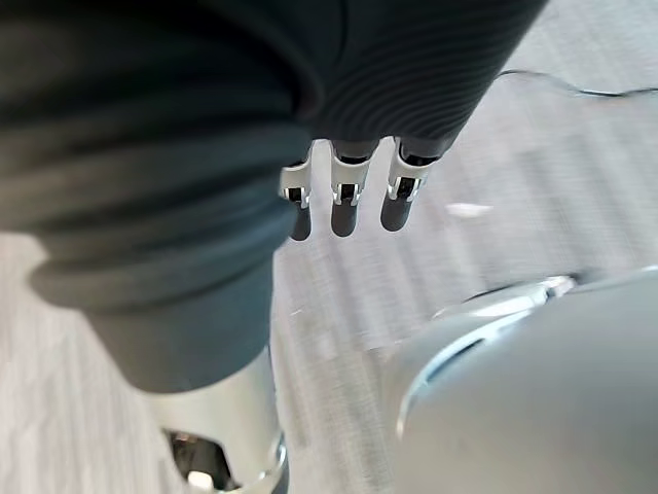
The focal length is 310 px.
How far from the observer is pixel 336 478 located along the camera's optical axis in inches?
24.01

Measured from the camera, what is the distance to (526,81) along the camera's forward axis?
0.560 m

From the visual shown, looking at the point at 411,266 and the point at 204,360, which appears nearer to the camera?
the point at 204,360

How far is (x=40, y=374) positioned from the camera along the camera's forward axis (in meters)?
1.071

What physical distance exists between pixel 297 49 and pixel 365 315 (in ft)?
1.968

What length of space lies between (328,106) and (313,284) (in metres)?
0.614

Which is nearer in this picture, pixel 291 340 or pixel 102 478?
pixel 291 340

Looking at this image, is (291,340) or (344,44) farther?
(291,340)

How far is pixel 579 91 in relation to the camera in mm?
525

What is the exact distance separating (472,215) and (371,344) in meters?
0.309

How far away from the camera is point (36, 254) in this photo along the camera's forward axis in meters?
1.148

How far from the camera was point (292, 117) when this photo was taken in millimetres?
56

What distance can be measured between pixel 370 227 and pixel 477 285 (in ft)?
0.743

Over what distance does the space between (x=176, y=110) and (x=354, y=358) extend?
622 mm

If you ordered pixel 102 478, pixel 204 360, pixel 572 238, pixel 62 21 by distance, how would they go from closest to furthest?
pixel 62 21
pixel 204 360
pixel 572 238
pixel 102 478

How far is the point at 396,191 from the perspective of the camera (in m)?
0.165

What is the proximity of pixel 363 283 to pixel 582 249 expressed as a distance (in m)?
0.368

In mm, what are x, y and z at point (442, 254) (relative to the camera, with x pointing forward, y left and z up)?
(584, -230, 9)

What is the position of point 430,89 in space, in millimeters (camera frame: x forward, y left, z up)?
(69, -24, 38)

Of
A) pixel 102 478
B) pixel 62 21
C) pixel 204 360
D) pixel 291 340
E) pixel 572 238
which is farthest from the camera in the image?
pixel 102 478

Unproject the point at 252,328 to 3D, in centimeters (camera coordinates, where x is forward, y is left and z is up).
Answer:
(6.3, 1.4, -1.4)

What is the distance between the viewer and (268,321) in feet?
0.231

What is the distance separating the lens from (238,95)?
0.046 meters
